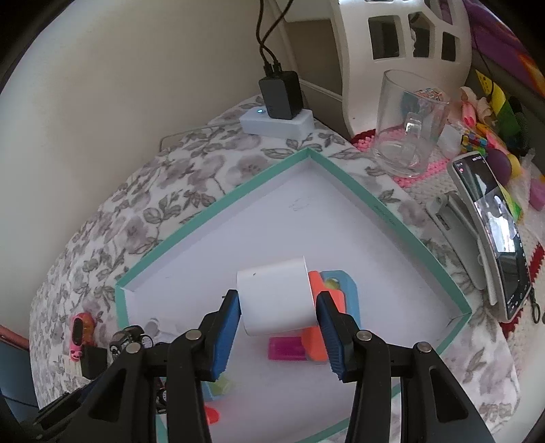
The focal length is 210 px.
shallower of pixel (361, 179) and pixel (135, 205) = pixel (361, 179)
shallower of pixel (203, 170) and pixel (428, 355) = pixel (428, 355)
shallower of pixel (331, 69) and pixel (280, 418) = pixel (280, 418)
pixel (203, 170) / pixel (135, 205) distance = 14.9 cm
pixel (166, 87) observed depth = 31.0 cm
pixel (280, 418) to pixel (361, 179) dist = 24.8 cm
